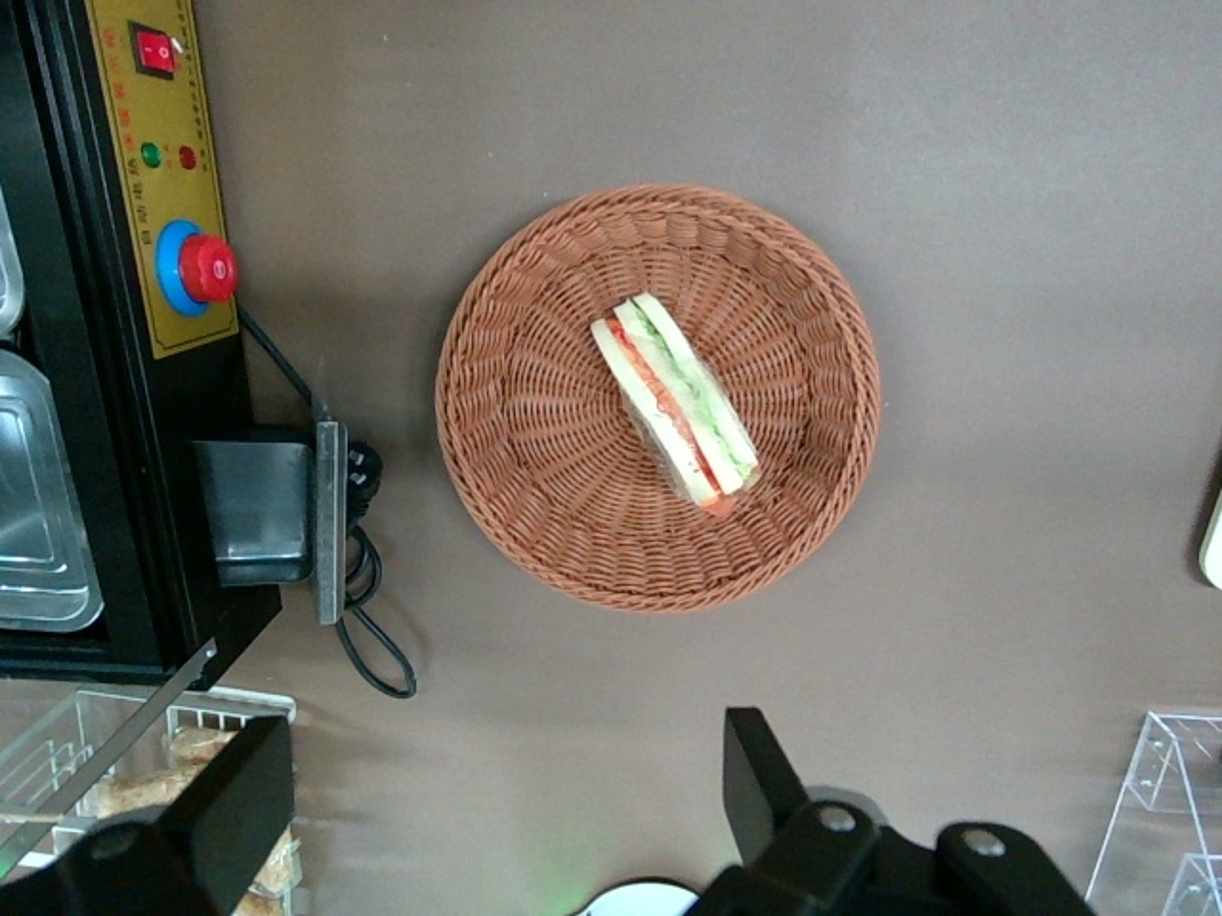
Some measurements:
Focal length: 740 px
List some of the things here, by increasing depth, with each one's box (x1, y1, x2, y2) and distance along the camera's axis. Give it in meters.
1. black oven: [0, 0, 281, 683]; 0.406 m
2. wrapped sandwich: [590, 294, 760, 515]; 0.431 m
3. clear plastic container: [0, 349, 103, 632]; 0.467 m
4. round wicker basket: [435, 185, 880, 613]; 0.543 m
5. packaged bread: [90, 765, 202, 819]; 0.621 m
6. white wire basket: [0, 687, 306, 914]; 0.652 m
7. clear acrylic stand: [1086, 712, 1222, 916]; 0.658 m

